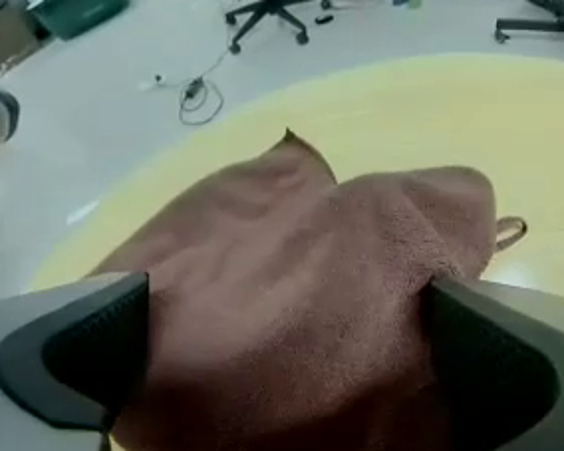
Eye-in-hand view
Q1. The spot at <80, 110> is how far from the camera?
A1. 193.1 cm

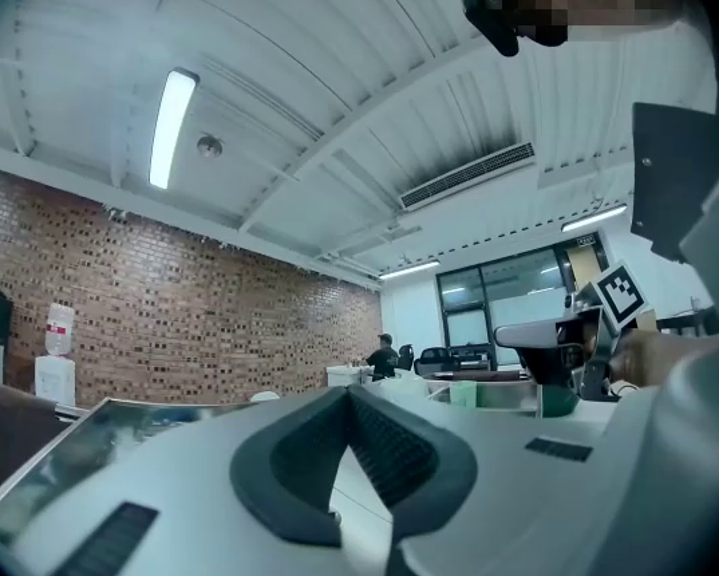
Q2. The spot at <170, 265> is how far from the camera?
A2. 204.1 cm

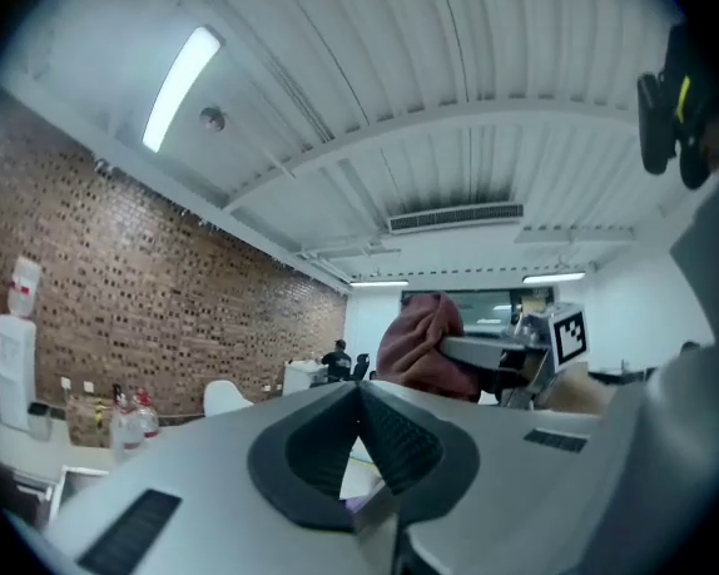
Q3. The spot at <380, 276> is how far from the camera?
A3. 528.2 cm

